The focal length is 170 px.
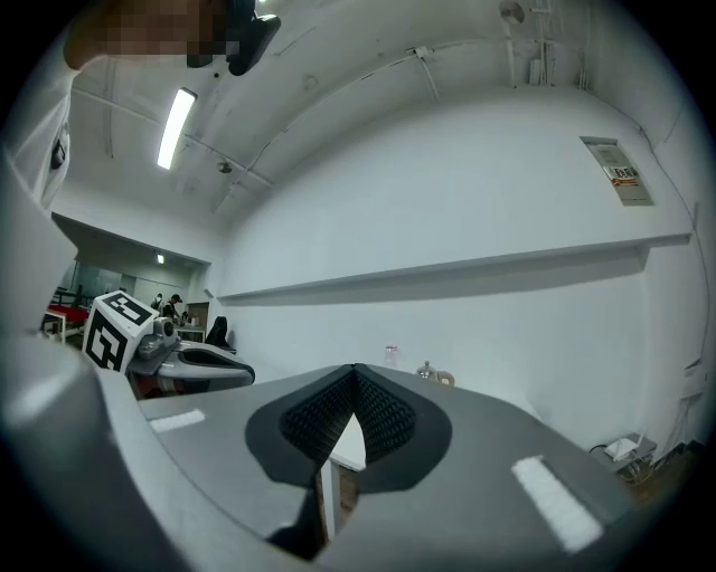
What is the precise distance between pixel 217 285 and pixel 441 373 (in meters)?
3.572

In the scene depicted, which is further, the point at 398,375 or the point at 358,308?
the point at 358,308

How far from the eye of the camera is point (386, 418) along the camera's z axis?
0.249ft

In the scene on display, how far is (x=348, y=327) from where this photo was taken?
116.1 centimetres

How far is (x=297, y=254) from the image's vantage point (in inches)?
54.37

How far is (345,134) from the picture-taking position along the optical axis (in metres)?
1.475

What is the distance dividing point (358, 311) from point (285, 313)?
824 mm

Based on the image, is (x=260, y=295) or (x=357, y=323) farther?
(x=260, y=295)

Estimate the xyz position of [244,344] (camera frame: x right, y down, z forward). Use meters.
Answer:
(-1.494, 0.819, 1.913)

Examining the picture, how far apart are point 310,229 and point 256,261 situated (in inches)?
35.97

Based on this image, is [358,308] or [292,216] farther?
[292,216]

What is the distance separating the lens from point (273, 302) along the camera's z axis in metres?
1.707

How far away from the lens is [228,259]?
2435mm

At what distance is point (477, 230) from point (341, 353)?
3.677 feet

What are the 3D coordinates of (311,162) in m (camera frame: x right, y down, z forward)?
(-0.530, -1.395, 1.671)

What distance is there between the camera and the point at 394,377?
93 mm

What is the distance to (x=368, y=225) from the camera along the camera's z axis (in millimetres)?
1051
